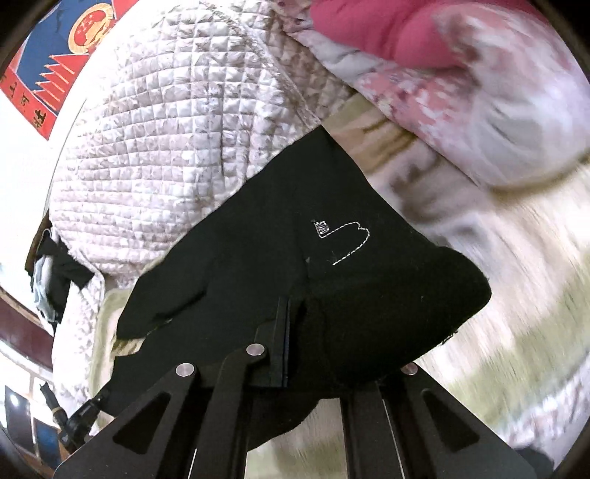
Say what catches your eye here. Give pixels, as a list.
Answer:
- pink floral quilt (461,92)

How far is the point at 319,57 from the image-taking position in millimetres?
297

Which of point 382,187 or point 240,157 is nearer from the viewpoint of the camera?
point 382,187

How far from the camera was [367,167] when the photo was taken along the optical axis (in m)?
0.246

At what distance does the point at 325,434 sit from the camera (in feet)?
0.403

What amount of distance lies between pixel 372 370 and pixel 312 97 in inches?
17.85

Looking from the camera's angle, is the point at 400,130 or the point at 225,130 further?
the point at 225,130

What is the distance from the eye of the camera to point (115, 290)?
0.553m

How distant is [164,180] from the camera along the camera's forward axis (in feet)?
1.426

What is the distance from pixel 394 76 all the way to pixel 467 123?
142 mm

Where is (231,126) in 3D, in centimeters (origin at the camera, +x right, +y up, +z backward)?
(-12.1, 23.5, -38.5)

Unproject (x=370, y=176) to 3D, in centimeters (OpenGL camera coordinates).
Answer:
(8.5, 7.8, -23.2)

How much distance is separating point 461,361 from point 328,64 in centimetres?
44.6

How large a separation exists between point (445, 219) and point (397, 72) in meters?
0.211

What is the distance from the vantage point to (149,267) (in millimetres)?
502

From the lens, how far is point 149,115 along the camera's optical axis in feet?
1.112

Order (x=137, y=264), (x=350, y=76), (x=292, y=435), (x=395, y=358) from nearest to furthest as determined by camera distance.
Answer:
(x=395, y=358), (x=292, y=435), (x=350, y=76), (x=137, y=264)

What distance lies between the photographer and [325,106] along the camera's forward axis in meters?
0.391
